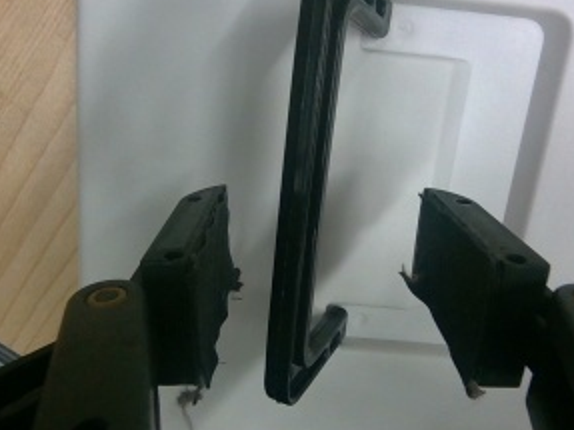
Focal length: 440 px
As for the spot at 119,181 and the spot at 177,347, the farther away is the spot at 119,181.
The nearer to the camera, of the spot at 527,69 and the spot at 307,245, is the spot at 307,245.
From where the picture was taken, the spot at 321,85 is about 84 millimeters away.
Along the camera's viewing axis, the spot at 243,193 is 155 millimeters out.
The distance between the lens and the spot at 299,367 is 104 millimeters.
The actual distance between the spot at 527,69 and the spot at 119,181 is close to 144 millimeters.
